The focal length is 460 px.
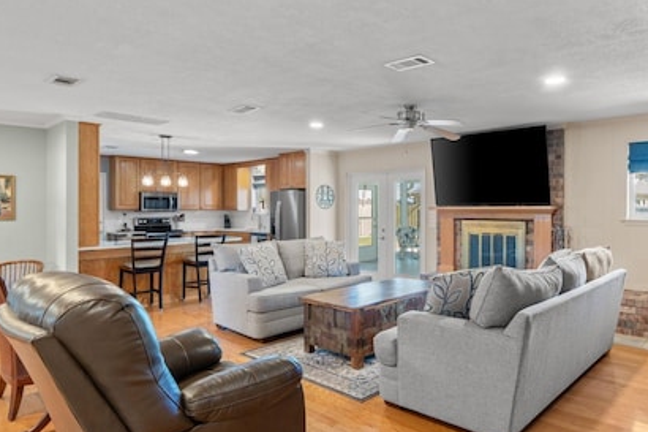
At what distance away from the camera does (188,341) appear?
253 cm

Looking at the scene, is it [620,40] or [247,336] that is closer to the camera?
[620,40]

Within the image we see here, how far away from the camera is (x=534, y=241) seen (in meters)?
5.62

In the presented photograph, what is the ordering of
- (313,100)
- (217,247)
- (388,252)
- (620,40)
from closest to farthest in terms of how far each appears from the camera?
(620,40)
(313,100)
(217,247)
(388,252)

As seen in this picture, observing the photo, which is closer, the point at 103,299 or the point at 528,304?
the point at 103,299

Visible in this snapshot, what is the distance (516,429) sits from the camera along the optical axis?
2.52m

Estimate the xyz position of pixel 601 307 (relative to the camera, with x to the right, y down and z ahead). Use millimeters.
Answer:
(2186, 723, 3357)

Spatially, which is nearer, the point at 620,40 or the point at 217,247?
the point at 620,40

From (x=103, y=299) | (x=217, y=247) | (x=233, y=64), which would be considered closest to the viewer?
(x=103, y=299)

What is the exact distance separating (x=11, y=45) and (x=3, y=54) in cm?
26

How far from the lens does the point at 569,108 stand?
448cm

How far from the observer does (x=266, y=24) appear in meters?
2.58

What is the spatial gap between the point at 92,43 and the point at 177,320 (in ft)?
12.0

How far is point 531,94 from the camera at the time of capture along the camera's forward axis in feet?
13.0

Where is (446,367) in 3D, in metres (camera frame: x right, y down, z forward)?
(0.75, 0.92, 2.71)

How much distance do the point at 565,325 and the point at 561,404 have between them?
643 millimetres

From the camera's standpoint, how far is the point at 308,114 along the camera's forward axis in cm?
506

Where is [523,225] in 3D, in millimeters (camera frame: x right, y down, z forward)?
(2659, 125, 5763)

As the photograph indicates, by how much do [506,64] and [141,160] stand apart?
7915 mm

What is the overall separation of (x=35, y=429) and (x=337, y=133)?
14.9 ft

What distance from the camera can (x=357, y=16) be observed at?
95.0 inches

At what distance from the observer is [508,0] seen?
213cm

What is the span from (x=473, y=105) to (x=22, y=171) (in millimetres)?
5348
